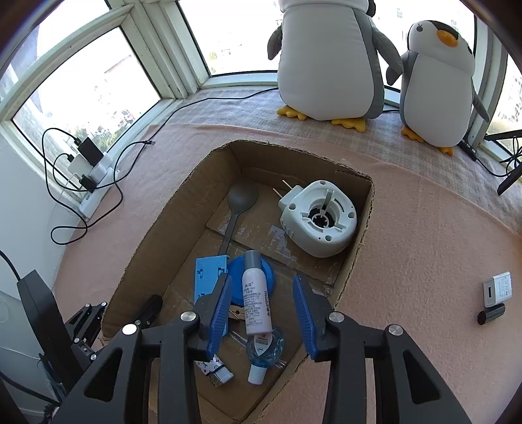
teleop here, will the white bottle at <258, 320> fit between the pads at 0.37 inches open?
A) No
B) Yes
A
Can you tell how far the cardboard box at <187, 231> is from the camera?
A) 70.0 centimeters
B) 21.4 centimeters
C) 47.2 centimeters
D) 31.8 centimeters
B
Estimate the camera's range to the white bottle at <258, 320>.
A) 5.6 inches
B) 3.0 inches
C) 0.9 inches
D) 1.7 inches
A
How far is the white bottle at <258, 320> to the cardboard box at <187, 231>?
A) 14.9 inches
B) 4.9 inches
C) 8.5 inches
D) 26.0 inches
B
